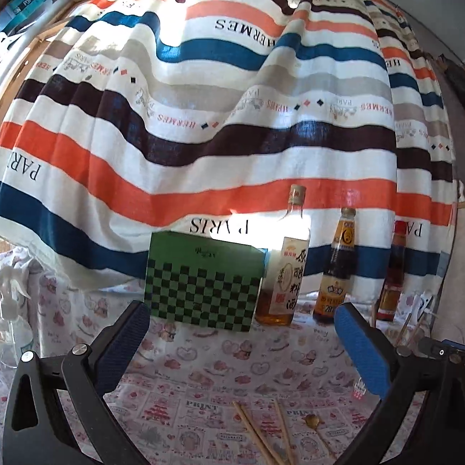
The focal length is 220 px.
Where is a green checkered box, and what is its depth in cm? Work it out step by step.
Position in the image: (202, 281)
Edge pixels: (146, 271), (258, 291)
Size in the image = √((258 - 146)² + (291 - 271)²) = 114 px
Physical size ≈ 17.4 cm
Depth = focal length · physical size / size in the image = 220 · 17.4 / 114 = 33.6 cm
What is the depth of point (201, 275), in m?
0.32
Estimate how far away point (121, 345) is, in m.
0.07
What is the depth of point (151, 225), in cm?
38.8
